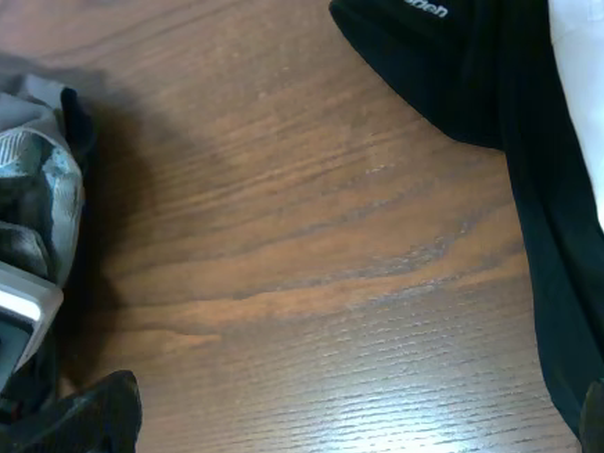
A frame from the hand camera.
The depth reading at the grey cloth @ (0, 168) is 0.23 m.
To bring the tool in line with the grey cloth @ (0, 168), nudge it left.
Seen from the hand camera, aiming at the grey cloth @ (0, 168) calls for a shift up.
